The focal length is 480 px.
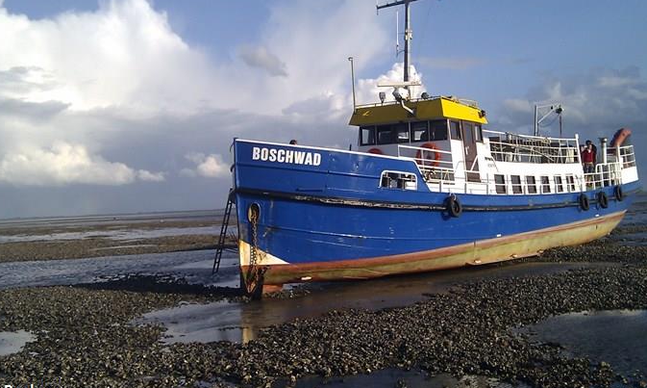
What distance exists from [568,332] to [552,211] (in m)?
11.9

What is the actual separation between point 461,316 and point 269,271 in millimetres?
5599

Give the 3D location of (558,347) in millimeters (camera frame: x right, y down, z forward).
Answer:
(4168, 2716, 8281)

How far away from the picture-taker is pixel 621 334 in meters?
8.93

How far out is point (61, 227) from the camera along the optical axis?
7439 cm

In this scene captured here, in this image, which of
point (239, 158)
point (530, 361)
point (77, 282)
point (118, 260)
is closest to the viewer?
point (530, 361)

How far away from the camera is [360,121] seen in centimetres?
1854

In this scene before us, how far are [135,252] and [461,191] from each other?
2195 cm

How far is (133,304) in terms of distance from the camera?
44.7 feet

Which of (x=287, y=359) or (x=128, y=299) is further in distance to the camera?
(x=128, y=299)

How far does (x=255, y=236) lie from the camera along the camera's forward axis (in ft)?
43.5

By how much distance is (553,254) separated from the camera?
19.8m

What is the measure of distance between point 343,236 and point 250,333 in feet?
16.1

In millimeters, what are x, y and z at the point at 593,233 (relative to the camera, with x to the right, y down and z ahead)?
(13445, 1965, 23104)

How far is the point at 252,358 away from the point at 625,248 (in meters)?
18.3

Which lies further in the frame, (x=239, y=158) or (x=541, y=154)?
(x=541, y=154)

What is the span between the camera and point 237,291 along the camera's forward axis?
1509 centimetres

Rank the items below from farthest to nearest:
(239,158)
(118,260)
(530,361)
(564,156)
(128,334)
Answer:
(118,260) > (564,156) > (239,158) > (128,334) > (530,361)

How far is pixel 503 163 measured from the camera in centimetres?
1917

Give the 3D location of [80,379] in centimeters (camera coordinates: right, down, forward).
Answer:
(-377, 288, 755)

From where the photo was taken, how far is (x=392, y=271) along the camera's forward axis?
15.4 meters

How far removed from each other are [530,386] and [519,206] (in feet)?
41.6

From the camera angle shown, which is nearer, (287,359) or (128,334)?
(287,359)
